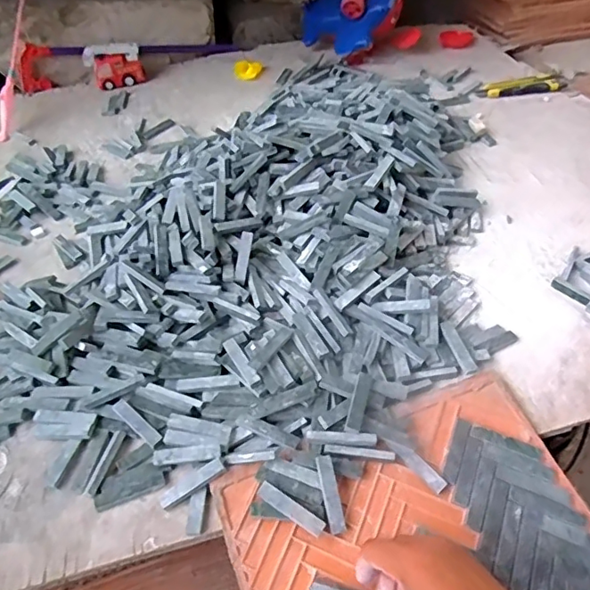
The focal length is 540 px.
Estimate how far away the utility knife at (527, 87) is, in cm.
87.7
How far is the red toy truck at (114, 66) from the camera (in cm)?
95.6
